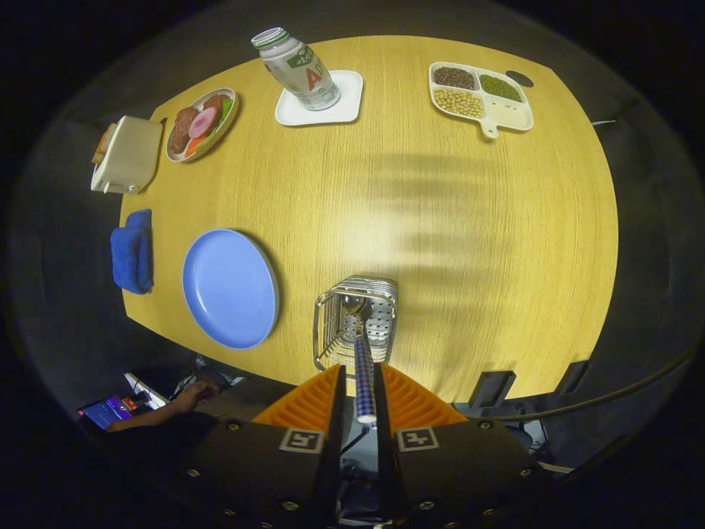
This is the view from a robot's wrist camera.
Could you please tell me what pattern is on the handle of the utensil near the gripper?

Blue and white checks

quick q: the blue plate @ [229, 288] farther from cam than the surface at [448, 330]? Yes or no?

Yes

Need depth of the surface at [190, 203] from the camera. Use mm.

374

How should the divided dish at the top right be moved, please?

Keep it level to avoid spills

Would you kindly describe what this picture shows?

A gripper with orange fingers is at the edge of a wooden table that holds a wire basket with a utensil, a blue plate, a blue cloth, a toaster, a dish of food, a container on a white tray, and a divided dish of beans or grains.

